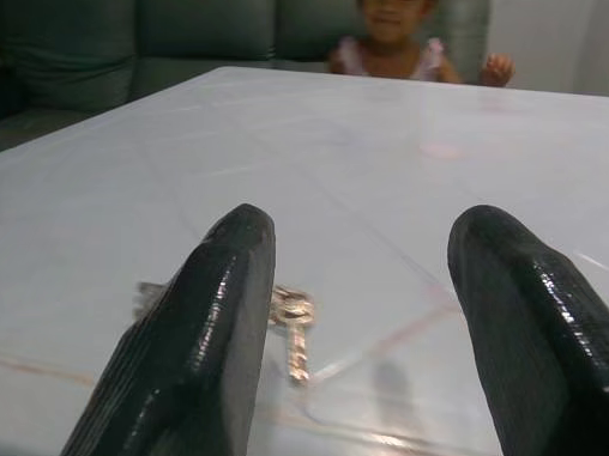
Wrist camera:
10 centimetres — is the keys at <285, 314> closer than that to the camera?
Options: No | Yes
No

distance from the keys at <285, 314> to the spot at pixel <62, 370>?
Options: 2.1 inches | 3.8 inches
3.8 inches

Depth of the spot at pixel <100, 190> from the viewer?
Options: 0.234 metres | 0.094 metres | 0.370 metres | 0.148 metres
0.370 metres

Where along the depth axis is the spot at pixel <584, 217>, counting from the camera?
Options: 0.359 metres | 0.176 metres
0.359 metres

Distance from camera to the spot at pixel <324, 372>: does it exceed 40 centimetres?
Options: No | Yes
No

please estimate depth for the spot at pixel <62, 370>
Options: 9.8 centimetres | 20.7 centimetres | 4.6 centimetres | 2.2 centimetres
20.7 centimetres

